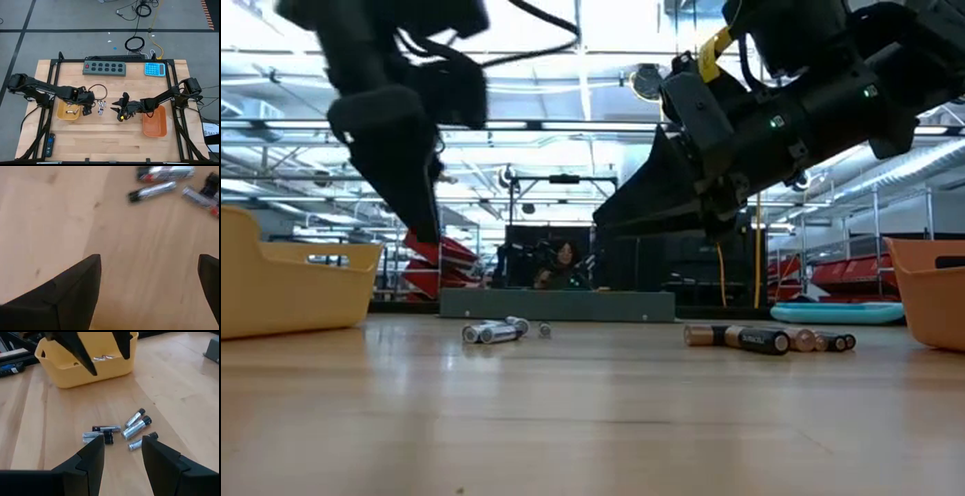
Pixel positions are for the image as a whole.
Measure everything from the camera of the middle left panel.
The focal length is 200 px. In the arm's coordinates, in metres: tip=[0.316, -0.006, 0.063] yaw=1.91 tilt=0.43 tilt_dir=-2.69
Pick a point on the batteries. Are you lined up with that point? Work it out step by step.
Batteries: pixel (186, 174)
Going straight down, the gripper lands at: (151, 256)
Offset right in the image ≈ 0.031 m
Offset up in the image ≈ 0.071 m
Image right, in the arm's axes = (cos(yaw), sin(yaw)) = (cos(1.91), sin(1.91)) = (-0.333, 0.943)
Image up, in the arm's axes = (-sin(yaw), cos(yaw)) = (-0.943, -0.333)
Move = offset right · image right + offset up · image up = 0.031 · (-0.333, 0.943) + 0.071 · (-0.943, -0.333) = (-0.077, 0.006) m
New position = tip + move = (0.316, -0.006) + (-0.077, 0.006) = (0.239, 0.000) m
Distance to move = √((-0.077)² + 0.006²) = 0.077 m
Lined up (within 0.02 m)? 0.077 ≥ 0.02, so no
